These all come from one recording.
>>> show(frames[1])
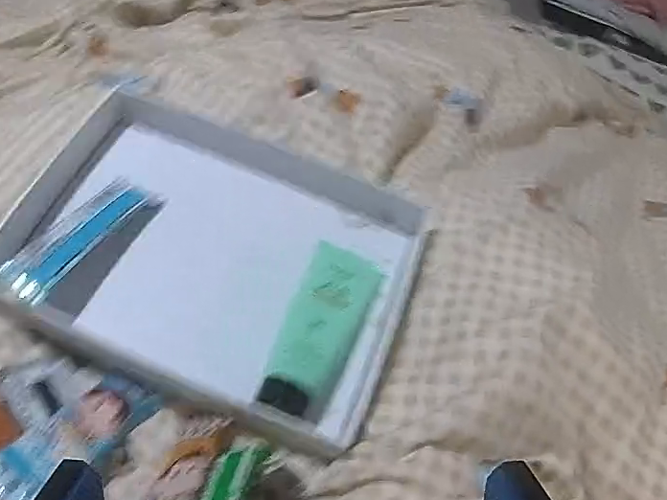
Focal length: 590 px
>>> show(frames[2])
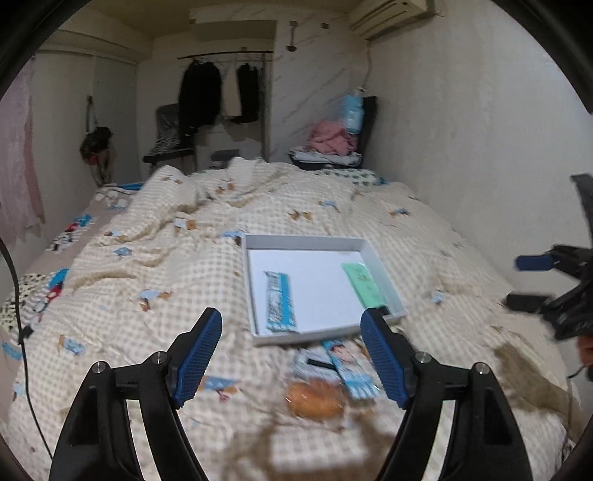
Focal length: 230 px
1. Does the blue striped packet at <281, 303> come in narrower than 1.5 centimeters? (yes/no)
no
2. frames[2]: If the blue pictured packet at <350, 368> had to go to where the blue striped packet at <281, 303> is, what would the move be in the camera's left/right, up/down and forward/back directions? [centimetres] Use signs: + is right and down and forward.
(-9.3, -7.9, 6.2)
